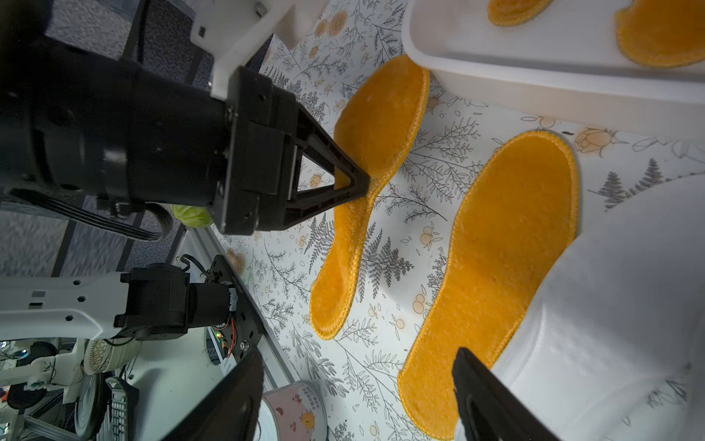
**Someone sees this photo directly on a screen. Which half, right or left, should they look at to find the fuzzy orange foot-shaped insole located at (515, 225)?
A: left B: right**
B

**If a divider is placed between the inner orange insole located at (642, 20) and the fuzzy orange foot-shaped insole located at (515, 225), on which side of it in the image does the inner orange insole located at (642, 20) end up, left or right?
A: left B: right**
B

